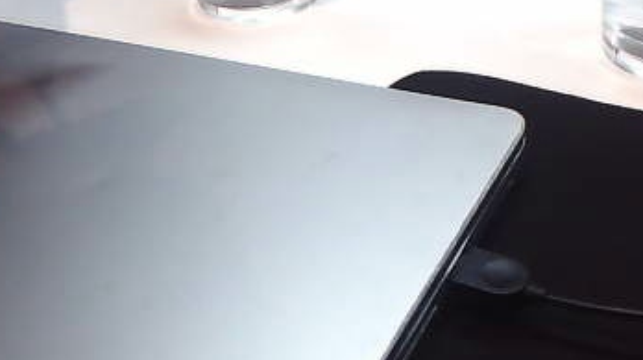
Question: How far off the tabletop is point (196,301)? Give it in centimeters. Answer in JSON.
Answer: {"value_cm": 2.7}

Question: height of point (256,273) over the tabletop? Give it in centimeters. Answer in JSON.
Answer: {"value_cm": 2.7}

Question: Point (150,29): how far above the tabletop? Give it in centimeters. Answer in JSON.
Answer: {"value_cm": 0.0}

